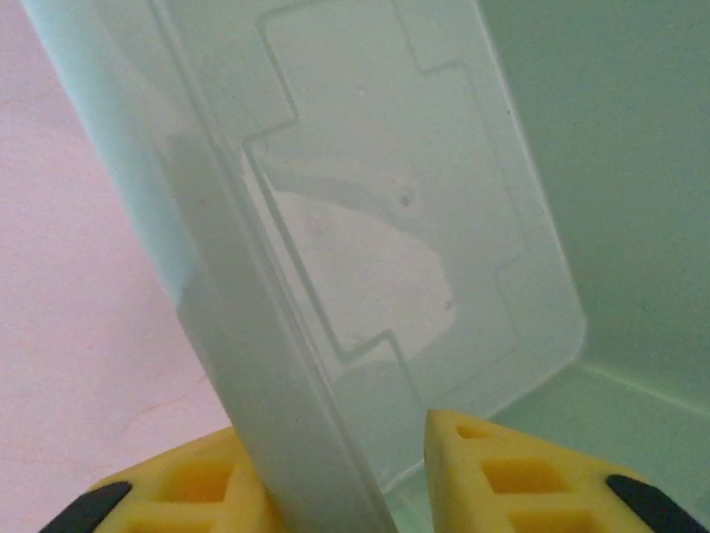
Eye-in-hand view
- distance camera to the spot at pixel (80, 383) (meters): 0.22
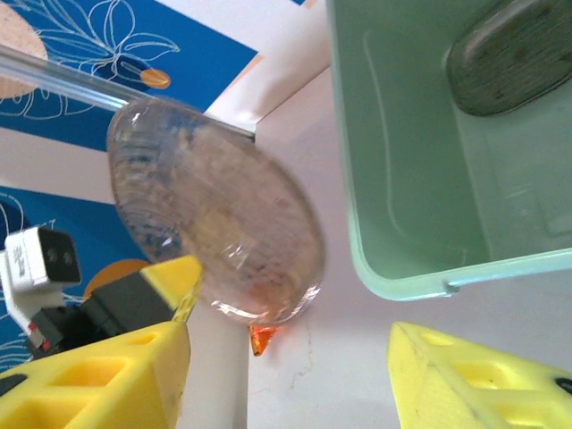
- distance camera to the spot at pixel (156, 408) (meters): 0.07
